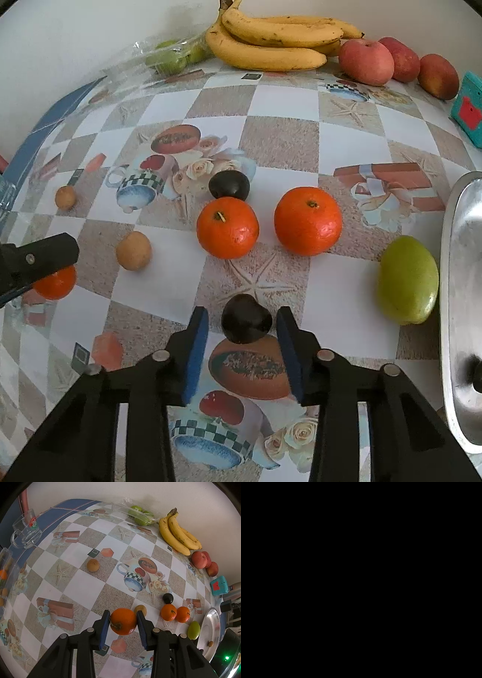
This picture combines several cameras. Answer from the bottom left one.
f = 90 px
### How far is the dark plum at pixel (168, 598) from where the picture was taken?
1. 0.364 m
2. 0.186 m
2.

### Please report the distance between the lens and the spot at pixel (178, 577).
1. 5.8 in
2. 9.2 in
2.

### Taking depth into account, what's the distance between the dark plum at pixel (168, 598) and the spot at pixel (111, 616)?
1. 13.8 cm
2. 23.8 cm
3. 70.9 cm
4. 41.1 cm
1.

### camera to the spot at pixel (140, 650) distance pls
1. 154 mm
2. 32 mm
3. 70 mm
1.

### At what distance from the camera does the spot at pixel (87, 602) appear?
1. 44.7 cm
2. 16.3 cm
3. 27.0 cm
2.

